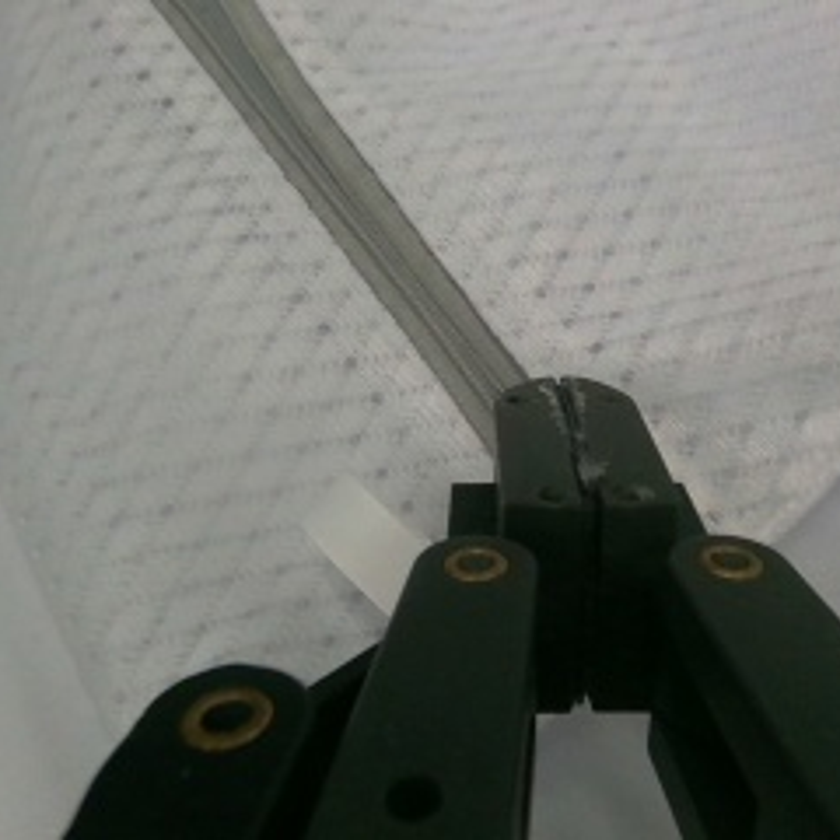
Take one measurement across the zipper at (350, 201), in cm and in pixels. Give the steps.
Actual size ≈ 1.3 cm
Opposite edges: (322, 224), (381, 179)
Size in pixels = sqrt((381 - 322)^2 + (224 - 179)^2) = 74 px
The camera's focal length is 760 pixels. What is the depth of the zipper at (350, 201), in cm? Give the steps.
Distance from the camera = focal length * actual size / size in pixels = 760 * 1.3 / 74 = 13.4 cm
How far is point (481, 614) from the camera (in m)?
0.064
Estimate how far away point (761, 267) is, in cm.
12.1
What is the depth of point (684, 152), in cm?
13.1
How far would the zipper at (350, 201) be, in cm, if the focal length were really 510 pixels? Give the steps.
Distance from the camera = focal length * actual size / size in pixels = 510 * 1.3 / 74 = 9.0 cm
